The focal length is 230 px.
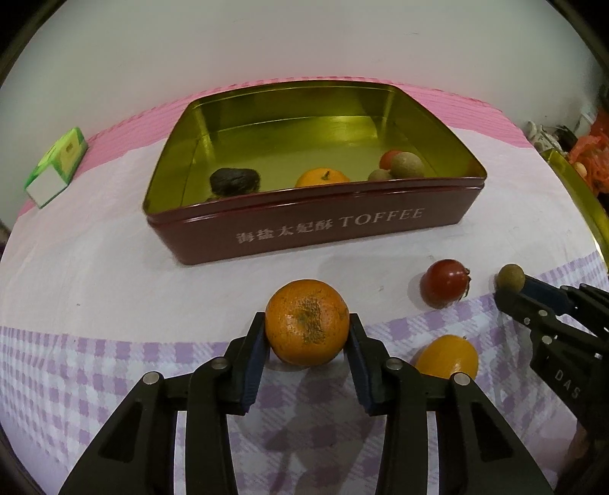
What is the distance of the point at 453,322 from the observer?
124mm

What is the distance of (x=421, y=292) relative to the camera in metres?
0.135

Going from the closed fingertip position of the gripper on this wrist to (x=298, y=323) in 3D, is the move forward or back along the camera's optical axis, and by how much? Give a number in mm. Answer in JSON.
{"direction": "back", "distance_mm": 35}

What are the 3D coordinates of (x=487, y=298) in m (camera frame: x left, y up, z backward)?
(-0.133, -0.030, -0.130)

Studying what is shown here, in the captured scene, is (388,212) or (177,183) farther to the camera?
(177,183)

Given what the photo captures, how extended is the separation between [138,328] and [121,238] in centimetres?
8.8

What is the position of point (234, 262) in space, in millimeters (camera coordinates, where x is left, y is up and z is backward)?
(46, -4, -146)

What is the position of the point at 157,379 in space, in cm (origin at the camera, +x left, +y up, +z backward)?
(5.3, -4.4, -6.3)

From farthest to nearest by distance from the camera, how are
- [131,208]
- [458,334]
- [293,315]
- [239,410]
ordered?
1. [131,208]
2. [458,334]
3. [293,315]
4. [239,410]

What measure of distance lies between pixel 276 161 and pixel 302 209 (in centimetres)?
10.1

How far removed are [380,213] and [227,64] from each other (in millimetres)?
373

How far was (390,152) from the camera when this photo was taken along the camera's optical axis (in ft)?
0.545

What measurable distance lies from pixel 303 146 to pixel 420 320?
0.593 feet

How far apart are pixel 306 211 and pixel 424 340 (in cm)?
10.2

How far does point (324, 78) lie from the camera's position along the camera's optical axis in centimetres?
31.9

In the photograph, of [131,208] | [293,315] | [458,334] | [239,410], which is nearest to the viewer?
[239,410]

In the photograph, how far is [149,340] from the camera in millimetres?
118

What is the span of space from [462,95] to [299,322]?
569 mm

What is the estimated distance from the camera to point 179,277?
140mm

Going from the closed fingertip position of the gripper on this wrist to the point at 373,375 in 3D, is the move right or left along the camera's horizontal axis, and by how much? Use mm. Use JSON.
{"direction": "right", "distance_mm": 24}

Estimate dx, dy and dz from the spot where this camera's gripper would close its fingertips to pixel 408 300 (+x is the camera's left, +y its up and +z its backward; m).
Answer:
(-0.064, 0.008, -0.002)

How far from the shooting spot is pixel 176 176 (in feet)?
0.530

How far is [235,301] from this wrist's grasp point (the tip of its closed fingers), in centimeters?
4.2

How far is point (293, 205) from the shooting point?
0.384 feet

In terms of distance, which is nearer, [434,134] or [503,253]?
[503,253]

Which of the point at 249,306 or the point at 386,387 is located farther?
the point at 249,306

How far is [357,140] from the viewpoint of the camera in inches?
8.52
